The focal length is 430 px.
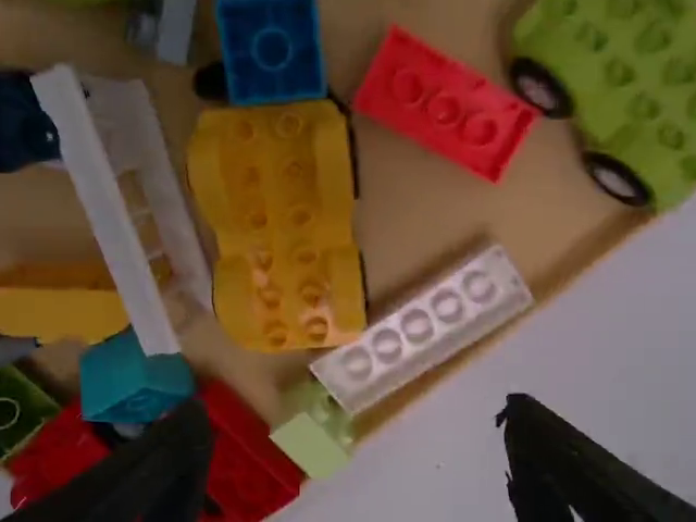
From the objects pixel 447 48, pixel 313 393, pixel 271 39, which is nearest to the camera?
pixel 271 39

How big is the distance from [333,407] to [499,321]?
8.1 cm

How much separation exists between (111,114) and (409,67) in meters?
0.103

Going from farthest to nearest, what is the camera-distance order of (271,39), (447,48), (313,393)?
(313,393)
(447,48)
(271,39)

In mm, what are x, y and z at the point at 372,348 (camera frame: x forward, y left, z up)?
(182, -6, -36)

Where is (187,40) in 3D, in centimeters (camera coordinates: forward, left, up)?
(13.6, 5.5, 7.2)

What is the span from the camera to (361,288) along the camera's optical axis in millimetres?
162

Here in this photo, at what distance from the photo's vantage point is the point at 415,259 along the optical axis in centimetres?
18.6

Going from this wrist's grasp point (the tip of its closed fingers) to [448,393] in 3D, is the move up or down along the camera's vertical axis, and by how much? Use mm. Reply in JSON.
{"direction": "down", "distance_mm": 28}

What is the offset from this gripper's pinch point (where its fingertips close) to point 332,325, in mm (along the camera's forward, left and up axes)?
(73, 10, 11)

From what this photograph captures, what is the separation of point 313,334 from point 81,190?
94 millimetres

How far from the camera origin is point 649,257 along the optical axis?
0.630ft

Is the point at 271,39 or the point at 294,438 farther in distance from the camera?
the point at 294,438

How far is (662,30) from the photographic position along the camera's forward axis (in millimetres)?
142

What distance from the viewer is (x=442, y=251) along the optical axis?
0.185 m

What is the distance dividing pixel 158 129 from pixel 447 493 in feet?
0.728

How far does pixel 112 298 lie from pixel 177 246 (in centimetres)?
3.1

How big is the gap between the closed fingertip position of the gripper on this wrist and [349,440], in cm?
9.5

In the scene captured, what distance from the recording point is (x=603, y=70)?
0.472 ft

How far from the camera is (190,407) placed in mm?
86

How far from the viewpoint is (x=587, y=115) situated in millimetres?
149

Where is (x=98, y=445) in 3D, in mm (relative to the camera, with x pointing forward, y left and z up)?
(178, 110, -76)

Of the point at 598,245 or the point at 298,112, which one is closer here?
the point at 298,112

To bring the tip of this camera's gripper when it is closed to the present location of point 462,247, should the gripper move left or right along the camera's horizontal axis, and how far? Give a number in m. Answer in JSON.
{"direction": "right", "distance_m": 0.045}

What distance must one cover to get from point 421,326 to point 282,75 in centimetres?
11.1

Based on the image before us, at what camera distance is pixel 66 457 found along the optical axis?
7.11 inches

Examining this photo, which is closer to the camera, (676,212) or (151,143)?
(151,143)
